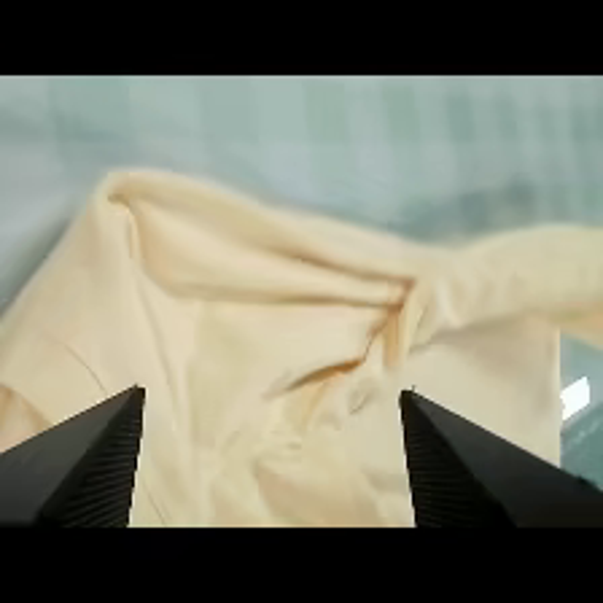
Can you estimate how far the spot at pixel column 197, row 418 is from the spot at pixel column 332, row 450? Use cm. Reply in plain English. It's about 9.7 cm.
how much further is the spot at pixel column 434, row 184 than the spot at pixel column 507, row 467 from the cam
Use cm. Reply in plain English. Something like 36.8 cm.
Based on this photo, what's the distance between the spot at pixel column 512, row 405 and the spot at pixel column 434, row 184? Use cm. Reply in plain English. Roughly 19.1 cm in a straight line.
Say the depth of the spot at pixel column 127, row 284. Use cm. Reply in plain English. Close to 28.8 cm.
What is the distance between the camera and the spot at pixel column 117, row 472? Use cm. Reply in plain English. 10.6 cm, roughly.
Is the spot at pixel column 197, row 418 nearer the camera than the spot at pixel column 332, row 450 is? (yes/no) yes
